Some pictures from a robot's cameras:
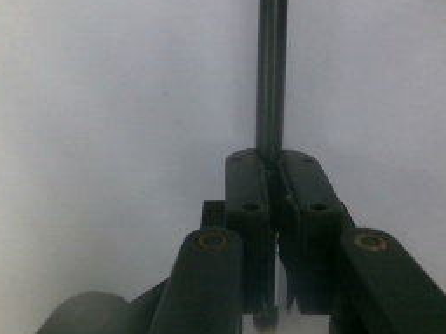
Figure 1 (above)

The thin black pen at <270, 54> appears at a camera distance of 8 centimeters.
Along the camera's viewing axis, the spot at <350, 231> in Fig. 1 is 7 centimeters out.
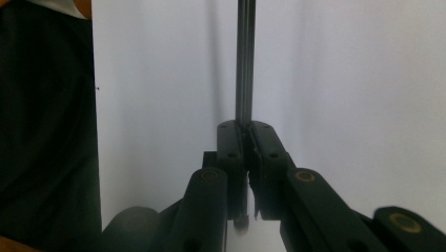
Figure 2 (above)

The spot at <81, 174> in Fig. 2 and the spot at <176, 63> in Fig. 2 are 15 centimeters apart.
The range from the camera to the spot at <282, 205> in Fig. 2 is 8 centimeters.
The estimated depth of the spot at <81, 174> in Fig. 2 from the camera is 22 centimeters.
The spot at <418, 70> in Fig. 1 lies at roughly 11 centimeters from the camera.
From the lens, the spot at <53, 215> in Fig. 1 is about 13 centimeters away.
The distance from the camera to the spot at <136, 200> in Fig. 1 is 12 centimeters.
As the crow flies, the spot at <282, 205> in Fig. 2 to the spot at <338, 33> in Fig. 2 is 14 centimeters.
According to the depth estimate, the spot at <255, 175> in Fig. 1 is 9 centimeters from the camera.
